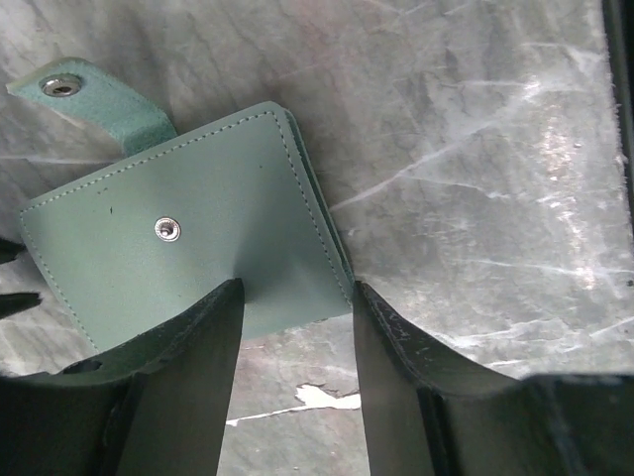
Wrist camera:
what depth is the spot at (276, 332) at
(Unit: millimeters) 174
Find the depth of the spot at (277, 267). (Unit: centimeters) 15.0
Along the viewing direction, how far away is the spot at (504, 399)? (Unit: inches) 1.6
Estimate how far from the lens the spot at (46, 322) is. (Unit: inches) 7.4
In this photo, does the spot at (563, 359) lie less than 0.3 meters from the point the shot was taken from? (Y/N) Y.
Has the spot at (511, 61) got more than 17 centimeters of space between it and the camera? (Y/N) N.
